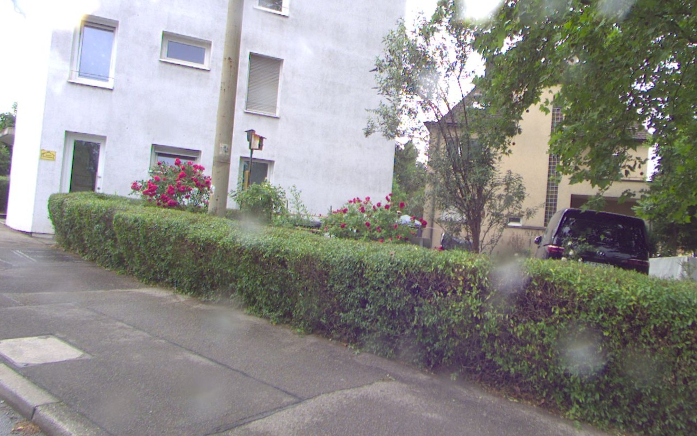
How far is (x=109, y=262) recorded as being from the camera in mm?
9284

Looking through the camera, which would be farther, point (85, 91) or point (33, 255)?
point (85, 91)

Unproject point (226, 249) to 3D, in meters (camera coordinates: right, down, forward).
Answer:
(-1.45, 0.37, 6.54)

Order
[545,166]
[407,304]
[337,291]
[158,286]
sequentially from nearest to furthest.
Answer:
1. [407,304]
2. [337,291]
3. [158,286]
4. [545,166]

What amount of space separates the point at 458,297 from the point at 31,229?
11.8m

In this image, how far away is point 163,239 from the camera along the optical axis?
761 centimetres

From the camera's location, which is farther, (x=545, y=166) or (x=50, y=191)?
(x=545, y=166)

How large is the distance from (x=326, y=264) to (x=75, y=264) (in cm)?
588

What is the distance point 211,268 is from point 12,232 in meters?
9.43

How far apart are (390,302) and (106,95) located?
11.1 metres

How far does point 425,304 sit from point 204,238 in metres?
3.45

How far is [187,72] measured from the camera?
13940 mm

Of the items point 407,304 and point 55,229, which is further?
point 55,229

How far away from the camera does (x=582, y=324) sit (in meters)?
3.74

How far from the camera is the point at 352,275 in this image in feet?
17.0

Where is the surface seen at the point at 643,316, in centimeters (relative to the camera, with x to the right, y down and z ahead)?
(205, 65, 339)

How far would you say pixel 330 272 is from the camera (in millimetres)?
5320

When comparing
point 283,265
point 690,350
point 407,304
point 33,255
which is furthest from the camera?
point 33,255

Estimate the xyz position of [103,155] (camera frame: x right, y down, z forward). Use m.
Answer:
(-5.96, -1.47, 13.67)

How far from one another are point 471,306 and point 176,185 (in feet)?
25.0

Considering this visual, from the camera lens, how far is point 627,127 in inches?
282

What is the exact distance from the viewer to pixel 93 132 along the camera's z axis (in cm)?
1335

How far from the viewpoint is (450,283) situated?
454cm
